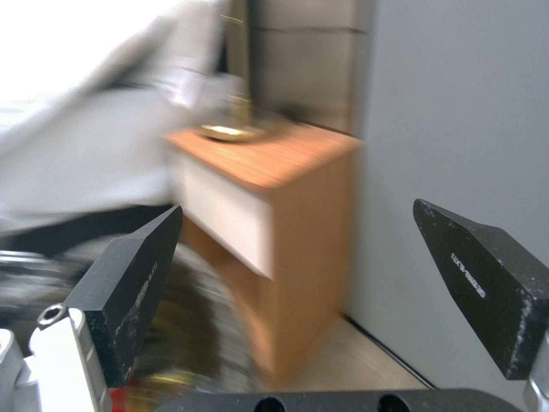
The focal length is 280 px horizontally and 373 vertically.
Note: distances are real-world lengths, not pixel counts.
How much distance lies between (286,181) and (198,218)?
276mm

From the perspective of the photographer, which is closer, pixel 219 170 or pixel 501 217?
pixel 501 217

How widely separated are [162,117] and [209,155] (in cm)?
18.3

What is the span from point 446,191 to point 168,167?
0.64 meters

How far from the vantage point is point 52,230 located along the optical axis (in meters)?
0.64

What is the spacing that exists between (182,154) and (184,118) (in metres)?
0.10

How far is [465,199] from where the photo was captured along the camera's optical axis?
0.46m

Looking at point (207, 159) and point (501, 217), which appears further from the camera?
point (207, 159)

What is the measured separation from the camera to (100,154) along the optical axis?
0.64 m

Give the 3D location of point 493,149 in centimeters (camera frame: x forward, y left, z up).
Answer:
(41.9, -33.2, 6.5)

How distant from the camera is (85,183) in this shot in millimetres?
639

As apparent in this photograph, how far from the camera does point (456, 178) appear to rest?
46.9 centimetres

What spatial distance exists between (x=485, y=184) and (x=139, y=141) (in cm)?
71.8

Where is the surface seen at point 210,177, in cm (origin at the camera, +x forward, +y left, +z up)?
(63.6, 14.9, 4.9)

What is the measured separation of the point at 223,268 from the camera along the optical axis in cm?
90.6

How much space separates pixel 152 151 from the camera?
2.339 feet

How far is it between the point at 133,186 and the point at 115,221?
0.09 m

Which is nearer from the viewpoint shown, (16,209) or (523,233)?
(523,233)

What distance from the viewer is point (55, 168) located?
598mm

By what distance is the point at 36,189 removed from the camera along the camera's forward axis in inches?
23.22

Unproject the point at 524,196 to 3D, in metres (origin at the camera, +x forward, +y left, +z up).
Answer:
(0.400, -0.362, 0.011)
